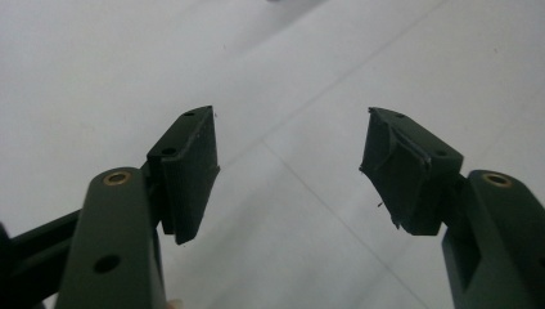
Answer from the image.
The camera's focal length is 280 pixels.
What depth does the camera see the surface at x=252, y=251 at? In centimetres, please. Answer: Around 13.4 centimetres.
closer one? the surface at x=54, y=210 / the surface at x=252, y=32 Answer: The surface at x=54, y=210.
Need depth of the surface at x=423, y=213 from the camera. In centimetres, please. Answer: Around 8.3 centimetres.
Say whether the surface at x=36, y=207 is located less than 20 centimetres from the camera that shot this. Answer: Yes.
